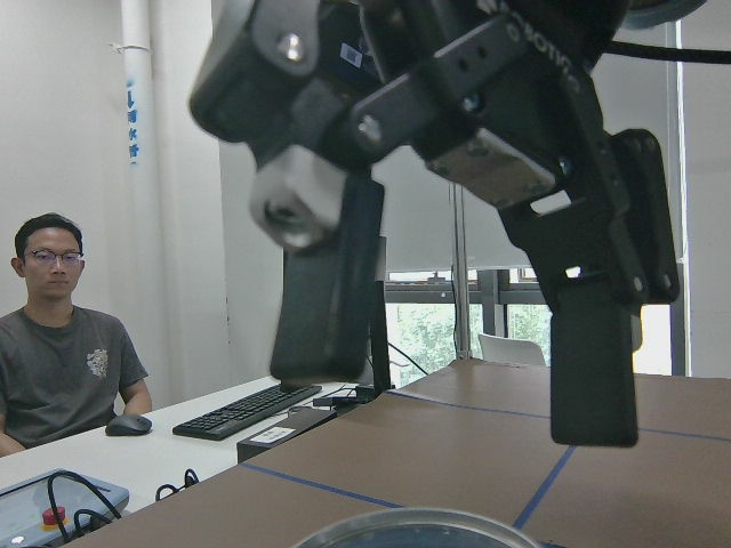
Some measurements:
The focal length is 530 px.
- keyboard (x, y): (246, 412)
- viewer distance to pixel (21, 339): 5.1 ft
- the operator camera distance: 5.3 ft
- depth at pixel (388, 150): 0.4 ft
